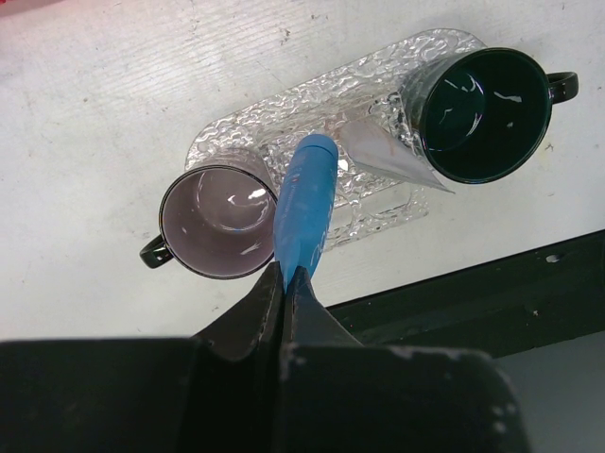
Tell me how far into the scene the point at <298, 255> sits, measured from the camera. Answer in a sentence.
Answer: The point at <298, 255> appears at a camera distance of 14.1 cm.
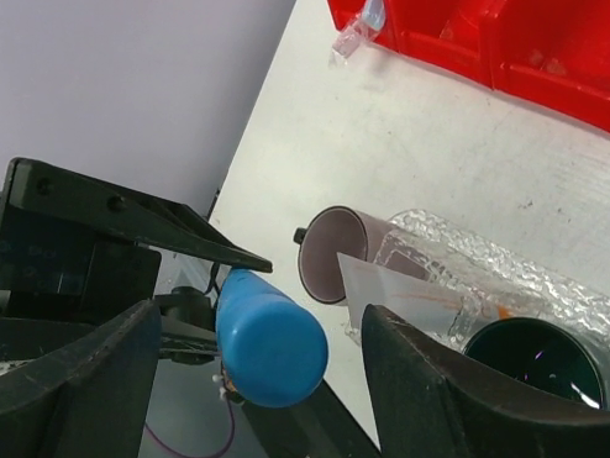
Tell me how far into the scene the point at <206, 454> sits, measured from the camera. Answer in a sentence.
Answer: The point at <206, 454> appears at a camera distance of 69.7 cm.
